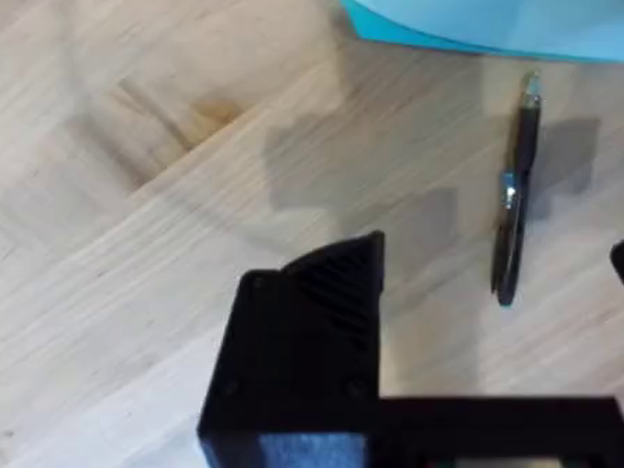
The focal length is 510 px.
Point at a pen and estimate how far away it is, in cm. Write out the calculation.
Pixel: (518, 170)
Edge pixels: (499, 302), (533, 75)
Apparent span = √((533 − 499)² + (302 − 75)²) = 230 px
True span ≈ 13.8 cm
Depth = focal length × true span ÷ apparent span = 510 × 13.8 ÷ 230 = 30.6 cm
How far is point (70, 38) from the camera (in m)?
0.243
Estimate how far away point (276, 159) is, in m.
0.278
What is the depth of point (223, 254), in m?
0.294
